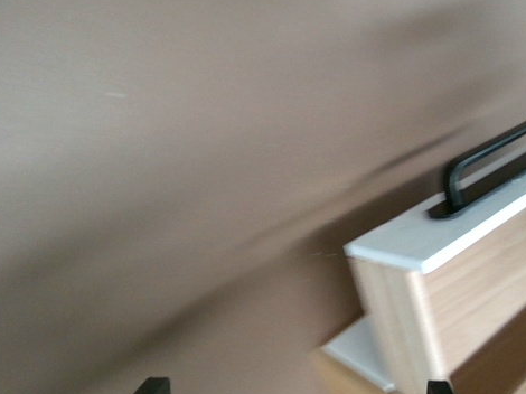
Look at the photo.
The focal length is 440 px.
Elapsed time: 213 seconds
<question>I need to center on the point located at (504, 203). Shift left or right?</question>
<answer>right</answer>
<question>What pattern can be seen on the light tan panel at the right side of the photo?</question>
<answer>The panel has a streaked wood-grain pattern.</answer>
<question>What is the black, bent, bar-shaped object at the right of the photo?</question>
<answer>It appears to be a handle.</answer>
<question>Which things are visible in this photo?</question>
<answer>The photo shows a plain brownish surface, part of a wooden piece of furniture with white faces, a black handle, and two dark tips at the lower edge.</answer>
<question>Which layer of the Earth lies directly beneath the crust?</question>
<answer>The mantle</answer>
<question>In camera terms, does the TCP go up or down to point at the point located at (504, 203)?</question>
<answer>up</answer>
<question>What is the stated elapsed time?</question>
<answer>213 seconds</answer>
